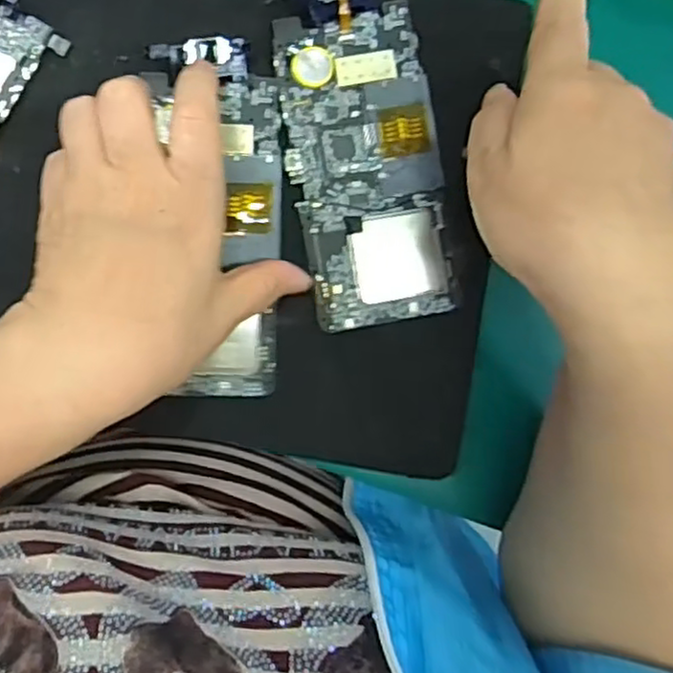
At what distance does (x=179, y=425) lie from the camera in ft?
1.216

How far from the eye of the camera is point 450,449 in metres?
0.384

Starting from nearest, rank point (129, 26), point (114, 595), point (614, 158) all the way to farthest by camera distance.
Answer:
1. point (114, 595)
2. point (614, 158)
3. point (129, 26)

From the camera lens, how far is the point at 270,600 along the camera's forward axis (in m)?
0.281

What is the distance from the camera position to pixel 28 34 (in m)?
0.300

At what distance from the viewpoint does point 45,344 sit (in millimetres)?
246

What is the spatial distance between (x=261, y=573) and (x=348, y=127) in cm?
20.5

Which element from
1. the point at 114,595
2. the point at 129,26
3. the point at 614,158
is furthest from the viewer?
the point at 129,26

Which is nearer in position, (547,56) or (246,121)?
(547,56)

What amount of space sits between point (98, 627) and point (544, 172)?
231 mm

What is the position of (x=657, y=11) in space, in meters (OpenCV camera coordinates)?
(0.301, -0.315, 0.694)

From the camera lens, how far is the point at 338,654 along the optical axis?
0.869 ft

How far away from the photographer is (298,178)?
0.342 meters

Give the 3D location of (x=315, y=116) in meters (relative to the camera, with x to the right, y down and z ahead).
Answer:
(-0.011, -0.110, 0.339)

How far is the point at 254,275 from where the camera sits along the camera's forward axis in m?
0.320

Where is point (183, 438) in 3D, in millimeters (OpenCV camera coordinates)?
(-82, 52, 373)

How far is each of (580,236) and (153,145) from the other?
0.167m

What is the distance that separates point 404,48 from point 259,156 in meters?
0.091

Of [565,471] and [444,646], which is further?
[565,471]

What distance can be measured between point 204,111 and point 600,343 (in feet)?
0.570

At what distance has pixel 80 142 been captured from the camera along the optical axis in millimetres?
271

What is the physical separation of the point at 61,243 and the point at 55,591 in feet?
0.418
